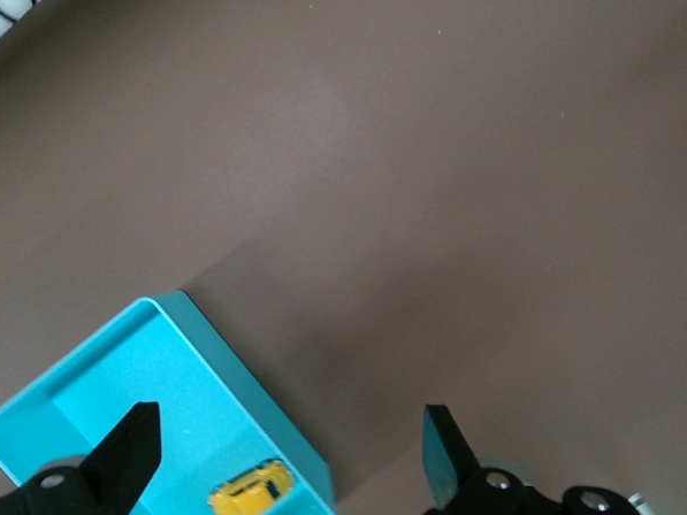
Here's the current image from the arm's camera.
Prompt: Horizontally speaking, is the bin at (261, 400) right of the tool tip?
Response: Nope

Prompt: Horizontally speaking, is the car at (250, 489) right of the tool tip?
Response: Nope

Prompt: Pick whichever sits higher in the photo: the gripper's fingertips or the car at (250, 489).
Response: In the photo, the gripper's fingertips appear higher than the car at (250, 489).

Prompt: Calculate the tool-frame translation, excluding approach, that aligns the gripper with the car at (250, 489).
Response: Go 7.7 centimeters left and 26.6 centimeters down.

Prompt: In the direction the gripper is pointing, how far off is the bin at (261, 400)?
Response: Around 34.3 centimeters forward.

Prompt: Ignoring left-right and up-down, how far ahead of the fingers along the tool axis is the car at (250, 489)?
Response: 34.9 centimeters ahead.

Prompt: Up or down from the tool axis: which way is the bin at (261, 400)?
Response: Move down.

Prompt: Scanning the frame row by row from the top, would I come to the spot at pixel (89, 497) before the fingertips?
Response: Nope.

